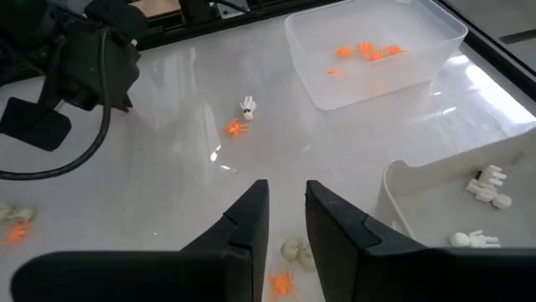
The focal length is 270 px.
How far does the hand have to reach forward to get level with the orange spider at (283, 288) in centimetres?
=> around 8.2 centimeters
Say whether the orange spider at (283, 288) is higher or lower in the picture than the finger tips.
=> lower
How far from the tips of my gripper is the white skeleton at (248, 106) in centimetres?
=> around 25.4 centimeters
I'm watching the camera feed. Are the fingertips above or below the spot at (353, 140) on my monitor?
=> below
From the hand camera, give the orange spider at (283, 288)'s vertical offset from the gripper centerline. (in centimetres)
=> down by 14.1 centimeters
